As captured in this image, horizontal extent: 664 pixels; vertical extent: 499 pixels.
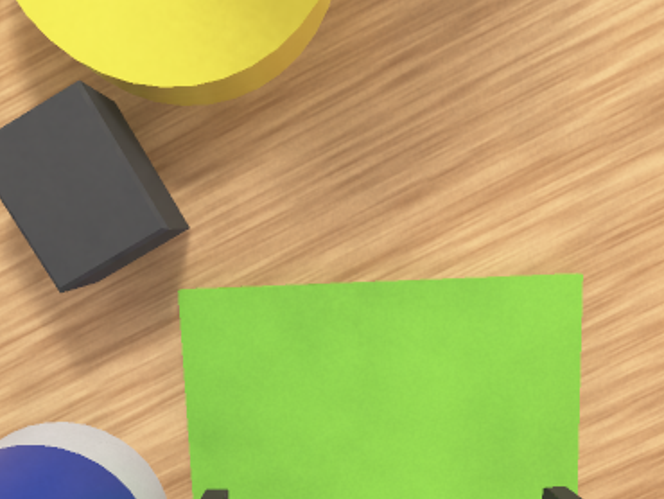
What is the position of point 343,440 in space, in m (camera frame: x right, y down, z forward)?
(0.003, 0.045, 0.139)

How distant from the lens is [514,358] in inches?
5.50

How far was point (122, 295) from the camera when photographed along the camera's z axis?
13.8 cm

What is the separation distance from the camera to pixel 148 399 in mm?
139

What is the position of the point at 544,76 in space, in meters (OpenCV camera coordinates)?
(0.046, -0.037, 0.140)

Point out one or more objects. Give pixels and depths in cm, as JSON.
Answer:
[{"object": "tile", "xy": [386, 460], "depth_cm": 14.0}, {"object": "block", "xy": [79, 187], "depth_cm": 11.4}]

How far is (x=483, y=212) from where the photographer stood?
0.141m

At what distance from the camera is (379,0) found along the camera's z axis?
0.138 metres

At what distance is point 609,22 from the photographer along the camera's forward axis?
0.140m

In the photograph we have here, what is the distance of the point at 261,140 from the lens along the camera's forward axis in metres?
0.138

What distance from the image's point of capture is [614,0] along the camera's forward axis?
0.140 meters
